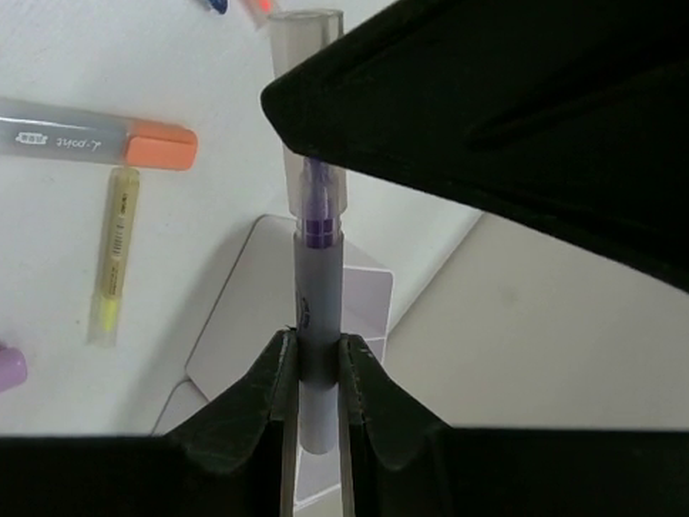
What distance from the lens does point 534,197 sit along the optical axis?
0.292 ft

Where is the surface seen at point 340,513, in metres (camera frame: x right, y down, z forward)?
(-0.004, 0.290, 0.633)

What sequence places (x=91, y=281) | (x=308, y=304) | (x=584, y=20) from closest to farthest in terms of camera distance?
1. (x=584, y=20)
2. (x=308, y=304)
3. (x=91, y=281)

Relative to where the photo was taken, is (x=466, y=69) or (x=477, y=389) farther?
(x=477, y=389)

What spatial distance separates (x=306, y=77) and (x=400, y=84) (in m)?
0.016

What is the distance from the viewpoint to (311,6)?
326 mm

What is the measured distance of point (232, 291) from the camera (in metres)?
0.399

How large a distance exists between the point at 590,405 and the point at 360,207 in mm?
320

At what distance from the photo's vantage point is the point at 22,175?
0.252 metres

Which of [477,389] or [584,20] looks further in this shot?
[477,389]

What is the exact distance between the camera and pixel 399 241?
1.868 ft

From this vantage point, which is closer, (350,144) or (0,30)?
(350,144)

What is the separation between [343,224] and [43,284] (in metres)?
0.250

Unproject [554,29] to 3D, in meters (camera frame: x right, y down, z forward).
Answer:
(0.028, -0.031, 0.076)

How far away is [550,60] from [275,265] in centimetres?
31.0

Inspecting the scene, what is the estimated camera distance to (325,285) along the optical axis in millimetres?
125

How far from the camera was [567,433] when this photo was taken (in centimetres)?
3.5

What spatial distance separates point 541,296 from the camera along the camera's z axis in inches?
24.95

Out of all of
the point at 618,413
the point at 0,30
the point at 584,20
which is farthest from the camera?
the point at 618,413

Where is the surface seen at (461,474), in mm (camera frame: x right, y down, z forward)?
(7, 13, 33)

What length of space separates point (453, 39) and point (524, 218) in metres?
0.029

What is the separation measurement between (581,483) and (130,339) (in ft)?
1.204

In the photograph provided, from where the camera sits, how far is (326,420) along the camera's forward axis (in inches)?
6.07
